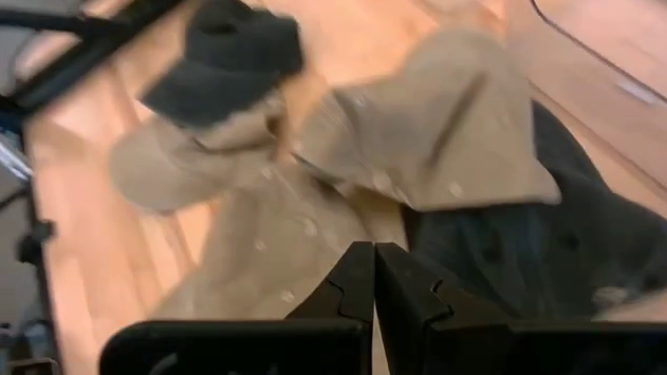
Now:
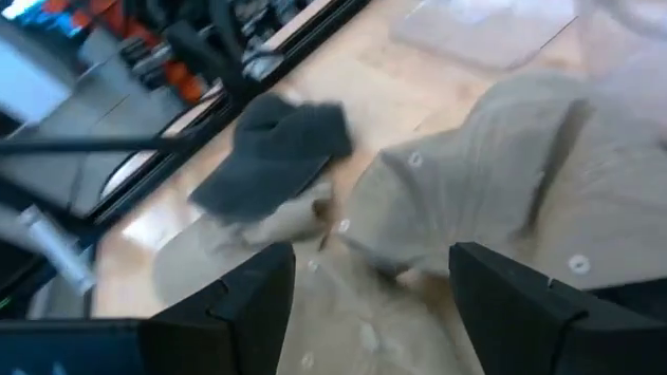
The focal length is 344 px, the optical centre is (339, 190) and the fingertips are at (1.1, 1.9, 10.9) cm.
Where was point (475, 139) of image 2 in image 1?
[406, 90]
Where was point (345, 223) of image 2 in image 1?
[298, 144]
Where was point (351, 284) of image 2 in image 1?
[298, 191]
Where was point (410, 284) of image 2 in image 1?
[344, 193]
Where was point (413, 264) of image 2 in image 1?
[347, 179]
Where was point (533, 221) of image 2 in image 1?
[436, 155]
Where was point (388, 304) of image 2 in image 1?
[325, 207]
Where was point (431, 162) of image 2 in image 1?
[372, 103]
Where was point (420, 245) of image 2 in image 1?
[354, 166]
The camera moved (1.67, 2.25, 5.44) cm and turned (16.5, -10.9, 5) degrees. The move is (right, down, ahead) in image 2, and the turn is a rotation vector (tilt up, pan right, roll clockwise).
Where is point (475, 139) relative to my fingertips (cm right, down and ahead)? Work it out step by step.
In image 1: (406, 90)
Lens distortion: small
With the camera's turn undone = (406, 90) rotated by (-16.5, 10.9, -5) degrees = (468, 181)
Parallax in y = 181 - 139 = 42 px
Pixels from centre = 181 - 190 = -9 px
Depth = (focal length · move down - pixels from centre · move ahead) / parallax = (344 · 2.25 - (-9) · 5.44) / 42 = (774 - (-48.96)) / 42 = 822.96 / 42 = 19.6 cm
Right of the camera = (x - centre x) · depth / focal length = (475 - 339) · 19.6 / 344 = 7.7 cm
Down from the camera = (y - centre y) · depth / focal length = (139 - 190) · 19.6 / 344 = -2.9 cm
Offset = (right, down, depth) - fingertips = (7.7, -2.9, 19.6) - (1.1, 1.9, 10.9) = (6.6, -4.8, 8.7) cm
Between the fingers? no
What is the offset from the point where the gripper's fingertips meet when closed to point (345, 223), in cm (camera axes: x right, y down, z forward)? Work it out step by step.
In image 1: (298, 144)
Lens distortion: small
With the camera's turn undone = (298, 144) rotated by (-16.5, 10.9, -5) degrees = (365, 245)
Parallax in y = 245 - 223 = 22 px
Pixels from centre = 245 - 190 = 55 px
Depth = (focal length · move down - pixels from centre · move ahead) / parallax = (344 · 2.25 - 55 · 5.44) / 22 = (774 - 299.2) / 22 = 474.8 / 22 = 21.6 cm
Right of the camera = (x - centre x) · depth / focal length = (345 - 339) · 21.6 / 344 = 0.4 cm
Down from the camera = (y - centre y) · depth / focal length = (223 - 190) · 21.6 / 344 = 2.1 cm
Offset = (right, down, depth) - fingertips = (0.4, 2.1, 21.6) - (1.1, 1.9, 10.9) = (-0.7, 0.2, 10.7) cm
Between the fingers? no
